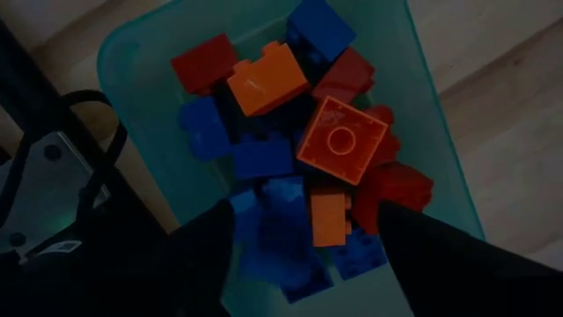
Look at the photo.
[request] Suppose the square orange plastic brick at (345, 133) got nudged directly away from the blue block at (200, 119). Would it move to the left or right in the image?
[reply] Right.
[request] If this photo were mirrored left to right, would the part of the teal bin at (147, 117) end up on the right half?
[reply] Yes.
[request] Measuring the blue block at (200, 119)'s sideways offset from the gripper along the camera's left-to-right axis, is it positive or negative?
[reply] Negative.
